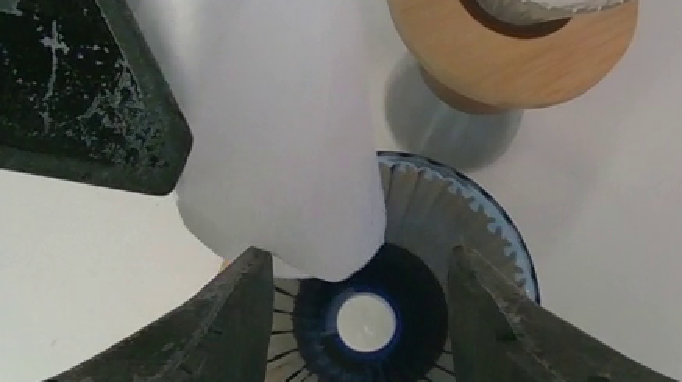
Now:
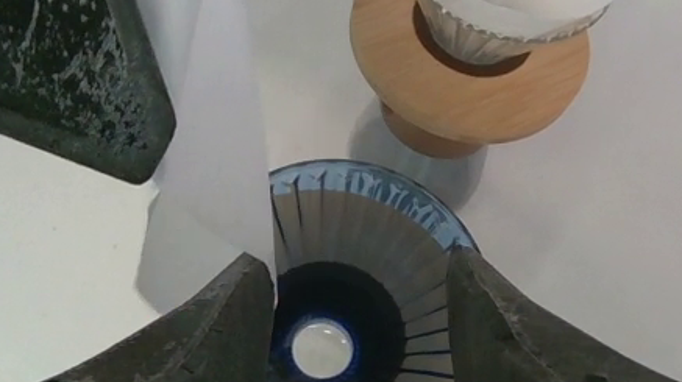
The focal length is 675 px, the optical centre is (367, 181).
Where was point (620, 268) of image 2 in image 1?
[660, 216]
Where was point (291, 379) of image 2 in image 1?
[334, 353]
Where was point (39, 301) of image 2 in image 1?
[87, 260]
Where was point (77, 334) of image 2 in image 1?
[125, 291]
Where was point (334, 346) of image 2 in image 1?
[378, 320]
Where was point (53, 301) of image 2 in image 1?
[101, 259]
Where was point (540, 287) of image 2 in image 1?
[579, 237]
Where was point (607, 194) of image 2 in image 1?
[650, 139]
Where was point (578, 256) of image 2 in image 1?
[617, 204]
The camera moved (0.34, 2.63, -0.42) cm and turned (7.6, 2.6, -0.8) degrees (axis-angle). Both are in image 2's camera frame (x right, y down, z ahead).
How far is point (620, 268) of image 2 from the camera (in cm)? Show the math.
Same point in image 1: (660, 216)
Lens distortion: small
Corrected for the turn = (660, 216) rotated by (-7.6, -2.6, 0.8) degrees = (627, 309)
Disparity in y = 309 - 268 = 41 px
Pixels from centre = 309 - 181 = 128 px
Depth = (focal length * move down - pixels from centre * move ahead) / disparity = (675 * 2.63 - 128 * (-0.42)) / 41 = (1775.25 - (-53.76)) / 41 = 1829.01 / 41 = 44.6 cm
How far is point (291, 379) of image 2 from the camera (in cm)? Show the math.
Same point in image 1: (334, 353)
Lens distortion: small
Corrected for the turn = (334, 353) rotated by (-7.6, -2.6, 0.8) degrees = (298, 452)
Disparity in y = 452 - 379 = 73 px
Pixels from centre = 452 - 181 = 271 px
Depth = (focal length * move down - pixels from centre * move ahead) / disparity = (675 * 2.63 - 271 * (-0.42)) / 73 = (1775.25 - (-113.82)) / 73 = 1889.07 / 73 = 25.9 cm
